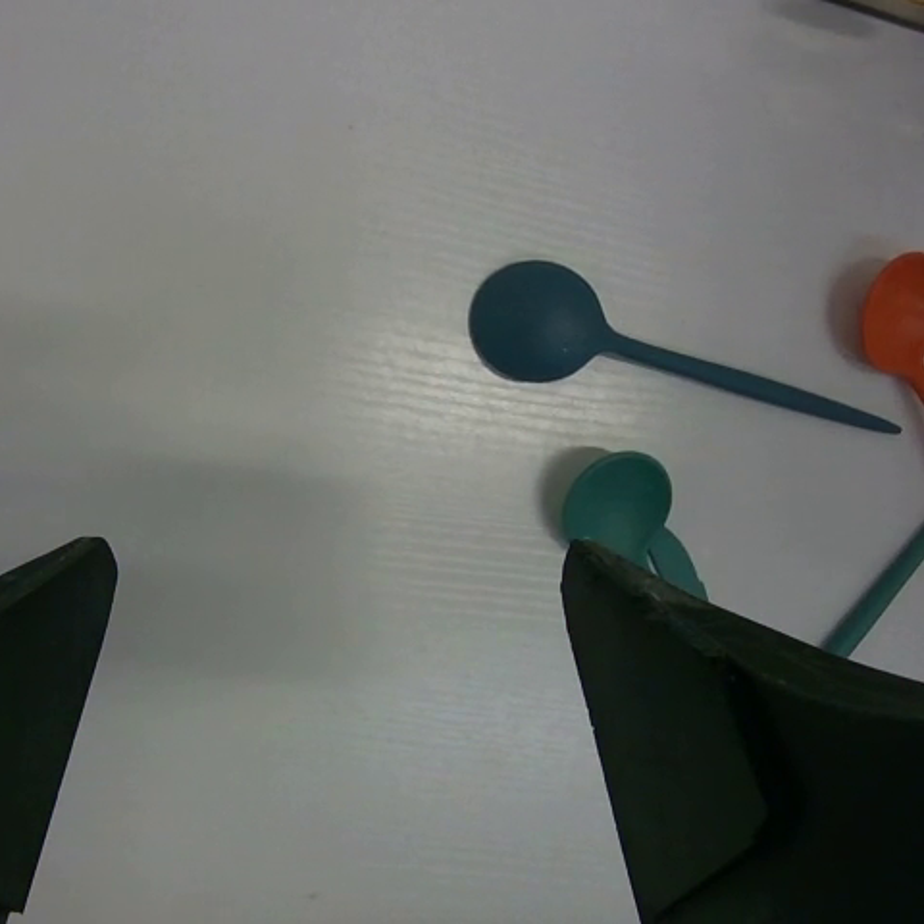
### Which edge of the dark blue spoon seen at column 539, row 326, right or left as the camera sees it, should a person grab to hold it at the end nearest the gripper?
left

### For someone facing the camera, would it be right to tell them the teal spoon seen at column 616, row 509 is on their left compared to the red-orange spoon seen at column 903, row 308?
no

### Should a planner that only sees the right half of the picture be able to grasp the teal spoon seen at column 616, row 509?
yes

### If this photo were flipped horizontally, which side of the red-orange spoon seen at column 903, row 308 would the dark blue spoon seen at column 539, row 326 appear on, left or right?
right

